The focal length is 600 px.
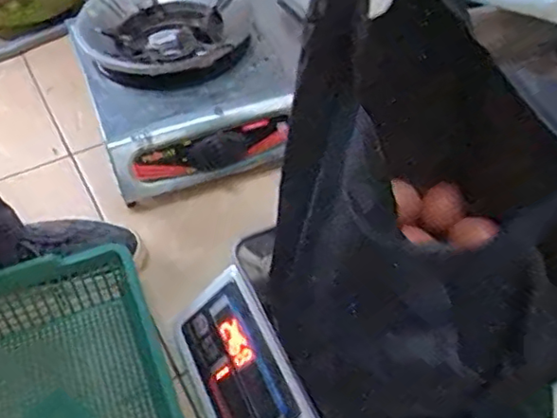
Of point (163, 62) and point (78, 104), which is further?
point (78, 104)

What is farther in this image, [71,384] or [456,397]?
[71,384]

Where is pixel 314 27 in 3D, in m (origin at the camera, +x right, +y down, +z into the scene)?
(0.024, -0.121, 0.405)

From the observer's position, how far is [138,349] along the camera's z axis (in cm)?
64.6

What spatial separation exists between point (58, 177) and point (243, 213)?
0.911ft

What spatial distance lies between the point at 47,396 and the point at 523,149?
0.525 m

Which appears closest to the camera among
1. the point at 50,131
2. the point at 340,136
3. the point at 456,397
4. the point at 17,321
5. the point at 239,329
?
the point at 340,136

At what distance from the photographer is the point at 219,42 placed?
903 mm

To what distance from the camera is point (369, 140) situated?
416mm

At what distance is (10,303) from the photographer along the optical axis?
25.40 inches

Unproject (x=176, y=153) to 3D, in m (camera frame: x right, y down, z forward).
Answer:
(-0.134, -0.073, 0.781)

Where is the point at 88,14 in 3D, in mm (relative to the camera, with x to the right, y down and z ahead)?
(-279, -284, 879)

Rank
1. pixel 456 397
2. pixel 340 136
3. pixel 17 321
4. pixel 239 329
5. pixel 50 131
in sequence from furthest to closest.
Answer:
pixel 50 131, pixel 17 321, pixel 239 329, pixel 456 397, pixel 340 136

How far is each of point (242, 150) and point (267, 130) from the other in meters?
0.052

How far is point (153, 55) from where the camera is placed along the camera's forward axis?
2.842ft

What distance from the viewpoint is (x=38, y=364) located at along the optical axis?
2.140ft

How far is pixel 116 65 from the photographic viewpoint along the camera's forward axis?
840 millimetres

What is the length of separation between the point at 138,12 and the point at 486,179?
0.651 m

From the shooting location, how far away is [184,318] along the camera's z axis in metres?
0.657

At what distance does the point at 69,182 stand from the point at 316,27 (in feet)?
1.872

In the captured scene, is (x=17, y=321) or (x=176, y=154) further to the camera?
(x=176, y=154)

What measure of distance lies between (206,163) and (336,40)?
1.320 ft

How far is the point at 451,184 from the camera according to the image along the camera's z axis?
50.7cm
